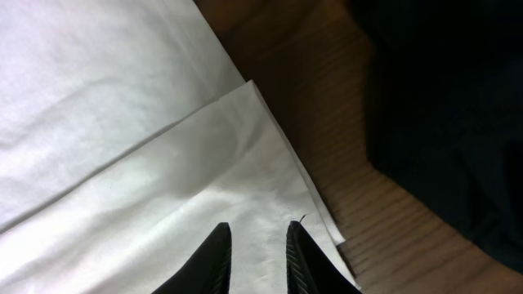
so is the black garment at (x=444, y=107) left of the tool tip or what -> no
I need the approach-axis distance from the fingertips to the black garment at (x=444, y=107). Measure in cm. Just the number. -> 3
